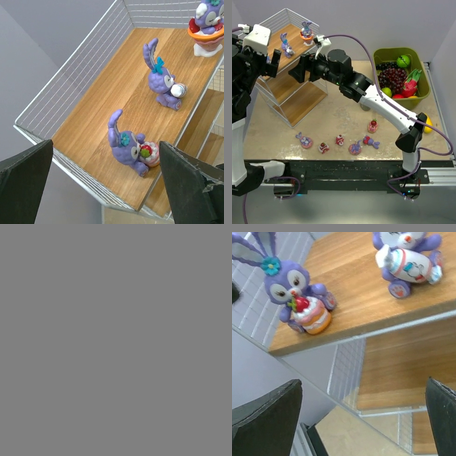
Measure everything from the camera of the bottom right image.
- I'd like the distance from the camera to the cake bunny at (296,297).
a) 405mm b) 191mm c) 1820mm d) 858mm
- b
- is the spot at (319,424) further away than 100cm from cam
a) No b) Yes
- a
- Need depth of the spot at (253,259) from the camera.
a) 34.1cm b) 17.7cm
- b
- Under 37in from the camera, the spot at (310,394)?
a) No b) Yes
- b
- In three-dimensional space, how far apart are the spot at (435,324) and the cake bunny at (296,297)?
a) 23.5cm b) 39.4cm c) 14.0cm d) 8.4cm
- a
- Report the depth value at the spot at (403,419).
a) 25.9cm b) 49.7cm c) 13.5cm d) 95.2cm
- b
